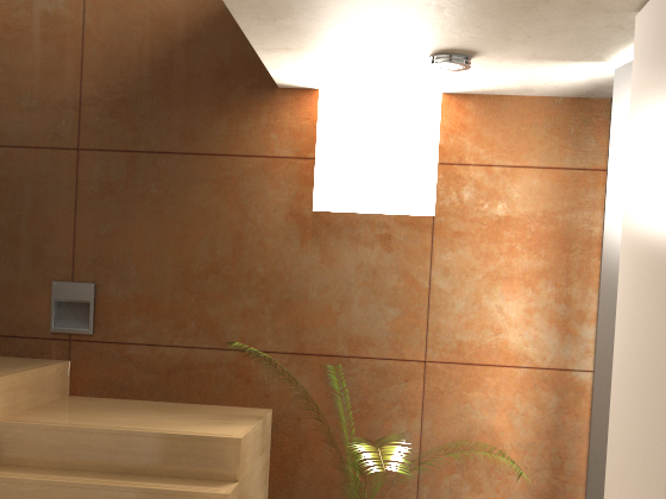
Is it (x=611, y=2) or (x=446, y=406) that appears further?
(x=446, y=406)

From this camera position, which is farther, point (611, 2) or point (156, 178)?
point (156, 178)

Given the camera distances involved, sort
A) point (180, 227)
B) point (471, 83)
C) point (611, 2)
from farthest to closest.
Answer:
point (180, 227)
point (471, 83)
point (611, 2)

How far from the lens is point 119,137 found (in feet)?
17.5

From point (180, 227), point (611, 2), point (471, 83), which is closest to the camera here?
point (611, 2)

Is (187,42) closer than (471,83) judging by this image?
No

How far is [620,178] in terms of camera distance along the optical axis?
4.22 metres

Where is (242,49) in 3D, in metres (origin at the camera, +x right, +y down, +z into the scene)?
(-0.45, -0.99, 5.30)

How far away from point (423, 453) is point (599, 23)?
7.64ft

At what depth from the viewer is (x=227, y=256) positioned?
17.3 feet

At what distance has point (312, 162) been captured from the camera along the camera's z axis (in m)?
5.26

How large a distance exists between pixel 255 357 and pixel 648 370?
7.48 ft

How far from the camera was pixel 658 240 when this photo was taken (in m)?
3.04

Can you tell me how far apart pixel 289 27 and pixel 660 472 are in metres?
2.14

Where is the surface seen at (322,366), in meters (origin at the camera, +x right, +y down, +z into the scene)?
(-0.05, 0.58, 5.23)

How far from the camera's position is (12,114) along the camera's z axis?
5.37 m

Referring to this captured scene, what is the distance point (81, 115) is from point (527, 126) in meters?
2.22

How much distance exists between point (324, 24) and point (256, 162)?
56.3 inches

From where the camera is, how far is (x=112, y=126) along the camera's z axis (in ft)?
17.5

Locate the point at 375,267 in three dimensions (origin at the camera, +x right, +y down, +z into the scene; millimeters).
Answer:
(207, 93, 5222)

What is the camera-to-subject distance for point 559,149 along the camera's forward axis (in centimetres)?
518

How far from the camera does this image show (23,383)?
465cm

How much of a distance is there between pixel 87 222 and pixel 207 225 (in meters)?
0.62
